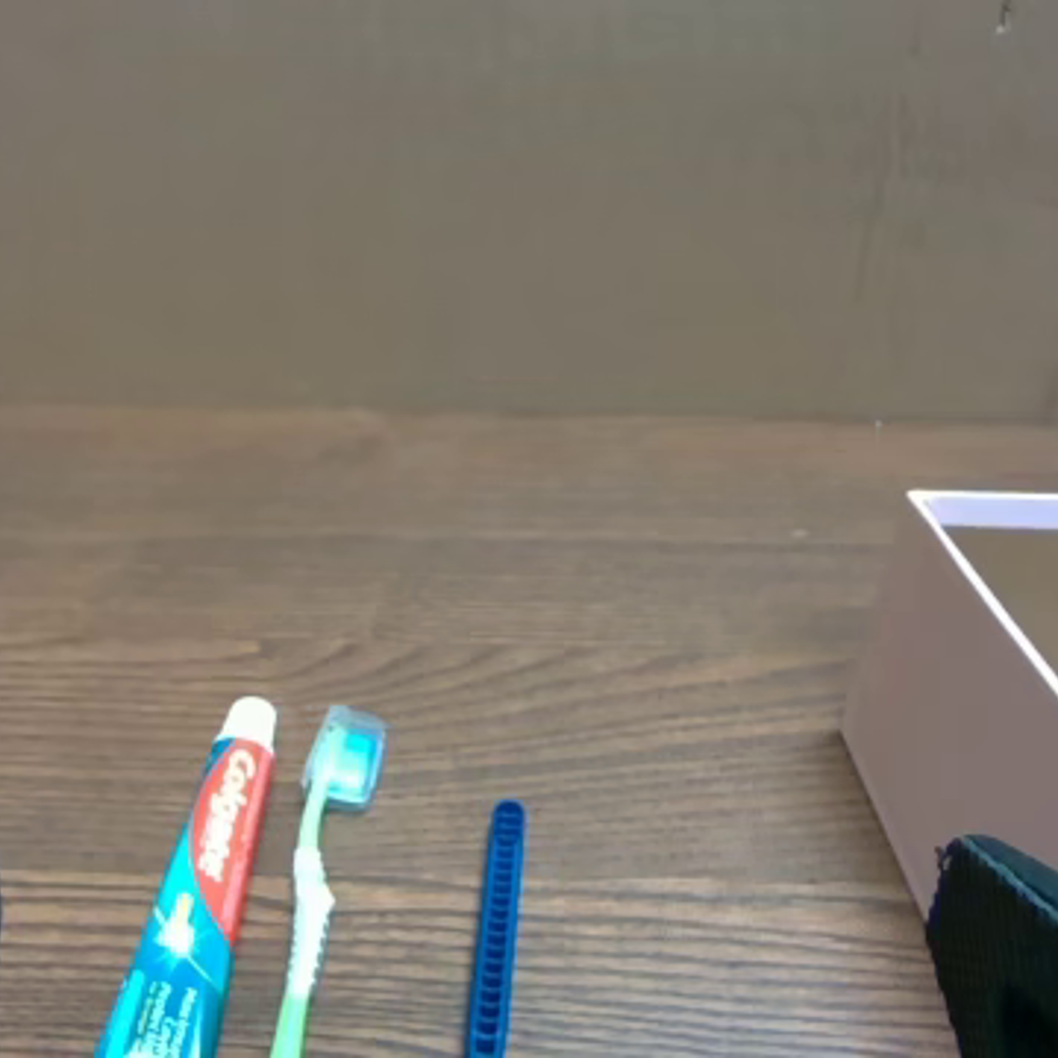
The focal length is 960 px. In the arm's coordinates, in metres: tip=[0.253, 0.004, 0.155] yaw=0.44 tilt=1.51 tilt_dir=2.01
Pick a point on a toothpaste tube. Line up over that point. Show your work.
Toothpaste tube: pixel (166, 1015)
Going straight down, the gripper lands: below the image
Error right in the image ≈ -0.073 m
Error up in the image ≈ 0.083 m
Image right, in the arm's axes = (cos(yaw), sin(yaw)) = (cos(0.44), sin(0.44)) = (0.905, 0.426)
Image up, in the arm's axes = (-sin(yaw), cos(yaw)) = (-0.426, 0.905)
Move = error right · image right + error up · image up = -0.073 · (0.905, 0.426) + 0.083 · (-0.426, 0.905) = (-0.101, 0.044) m
Target = tip + move = (0.253, 0.004) + (-0.101, 0.044) = (0.152, 0.048) m
Distance to move = √((-0.101)² + 0.044²) = 0.110 m
Lined up before moving (within 0.02 m)? 0.110 ≥ 0.02, so no
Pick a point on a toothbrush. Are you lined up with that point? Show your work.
Toothbrush: pixel (348, 745)
Going straight down, the gripper lands: below the image
Error right in the image ≈ -0.037 m
Error up in the image ≈ 0.187 m
Image right, in the arm's axes = (cos(yaw), sin(yaw)) = (cos(0.44), sin(0.44)) = (0.905, 0.426)
Image up, in the arm's axes = (-sin(yaw), cos(yaw)) = (-0.426, 0.905)
Move = error right · image right + error up · image up = -0.037 · (0.905, 0.426) + 0.187 · (-0.426, 0.905) = (-0.113, 0.153) m
Target = tip + move = (0.253, 0.004) + (-0.113, 0.153) = (0.140, 0.157) m
Distance to move = √((-0.113)² + 0.153²) = 0.190 m
Lined up (within 0.02 m)? 0.190 ≥ 0.02, so no
